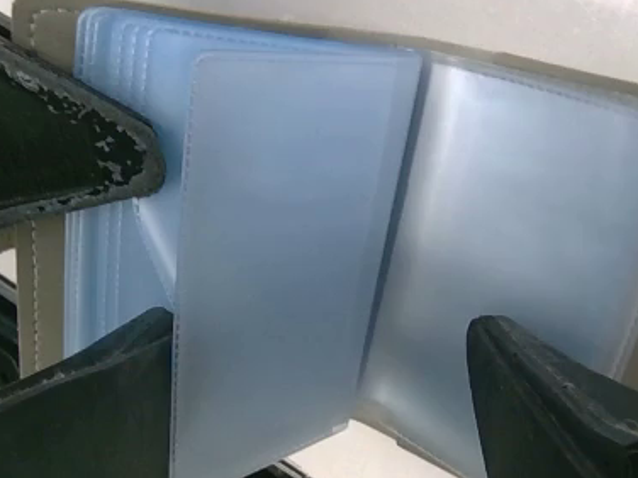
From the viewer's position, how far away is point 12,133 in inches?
4.53

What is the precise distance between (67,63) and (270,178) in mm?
42

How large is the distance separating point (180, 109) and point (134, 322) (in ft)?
0.138

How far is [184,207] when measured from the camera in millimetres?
114

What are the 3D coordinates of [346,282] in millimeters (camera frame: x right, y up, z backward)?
(8, -11, -154)

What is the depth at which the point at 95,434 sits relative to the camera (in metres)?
0.094

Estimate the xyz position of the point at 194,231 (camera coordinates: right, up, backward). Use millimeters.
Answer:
(-21, 1, -117)

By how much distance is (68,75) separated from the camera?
4.70 inches

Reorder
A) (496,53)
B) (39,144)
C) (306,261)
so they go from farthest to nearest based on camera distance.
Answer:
(496,53), (306,261), (39,144)

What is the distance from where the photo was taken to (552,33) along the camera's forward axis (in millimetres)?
184

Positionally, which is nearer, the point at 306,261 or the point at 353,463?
the point at 306,261

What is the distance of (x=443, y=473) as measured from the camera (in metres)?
0.237

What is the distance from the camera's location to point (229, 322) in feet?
0.425

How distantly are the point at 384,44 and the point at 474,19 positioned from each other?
0.096 ft

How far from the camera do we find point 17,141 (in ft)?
0.380

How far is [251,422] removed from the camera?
0.476ft

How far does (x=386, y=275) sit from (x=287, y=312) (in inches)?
1.43

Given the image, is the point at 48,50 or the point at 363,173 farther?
the point at 363,173

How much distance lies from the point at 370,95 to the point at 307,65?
0.019 metres

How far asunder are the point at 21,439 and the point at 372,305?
105 mm

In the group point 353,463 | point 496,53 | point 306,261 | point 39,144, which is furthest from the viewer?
point 353,463

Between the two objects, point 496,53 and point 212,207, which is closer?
point 212,207

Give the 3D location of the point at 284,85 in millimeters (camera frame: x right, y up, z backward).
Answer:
(-6, 27, -119)
